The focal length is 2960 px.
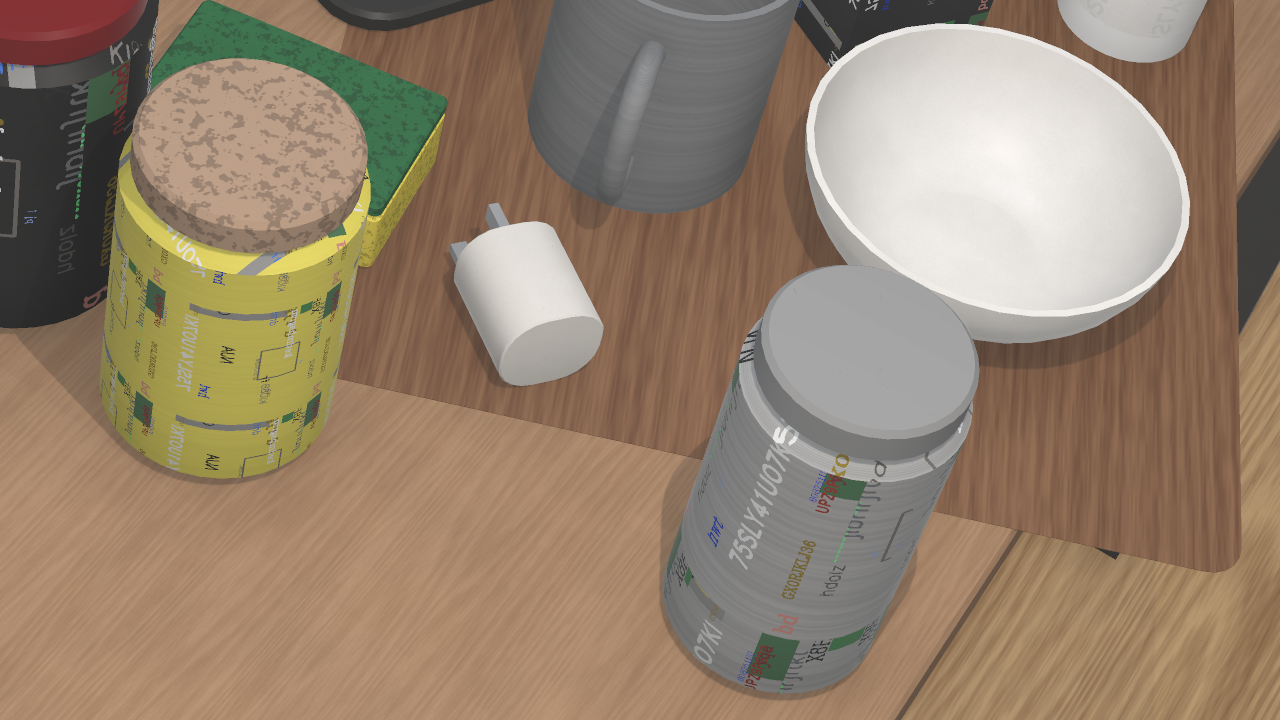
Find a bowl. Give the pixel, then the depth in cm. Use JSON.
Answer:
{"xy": [995, 178], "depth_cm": 119.2}

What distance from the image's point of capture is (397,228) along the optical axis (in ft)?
3.673

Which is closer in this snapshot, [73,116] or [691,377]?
[73,116]

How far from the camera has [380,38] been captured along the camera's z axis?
1.182 meters

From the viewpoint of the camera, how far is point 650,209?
3.768 feet

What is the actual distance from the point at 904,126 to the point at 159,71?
297mm

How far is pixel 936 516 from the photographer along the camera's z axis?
1082 millimetres

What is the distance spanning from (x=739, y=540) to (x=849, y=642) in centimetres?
6.4

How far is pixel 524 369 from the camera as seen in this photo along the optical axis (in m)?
1.073

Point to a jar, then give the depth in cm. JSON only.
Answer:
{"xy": [819, 477], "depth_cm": 92.2}

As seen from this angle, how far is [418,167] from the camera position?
111.4cm

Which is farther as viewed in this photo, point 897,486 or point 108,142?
point 108,142

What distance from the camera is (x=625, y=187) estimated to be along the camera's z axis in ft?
3.675

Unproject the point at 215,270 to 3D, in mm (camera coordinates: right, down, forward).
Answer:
(-135, -28, 939)

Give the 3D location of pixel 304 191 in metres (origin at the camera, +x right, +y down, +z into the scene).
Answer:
(-0.107, -0.054, 0.941)

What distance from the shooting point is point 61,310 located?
3.436 feet

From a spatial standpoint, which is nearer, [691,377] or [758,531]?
[758,531]

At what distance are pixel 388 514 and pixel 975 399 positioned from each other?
0.773ft

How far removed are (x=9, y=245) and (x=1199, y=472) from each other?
44.9 cm
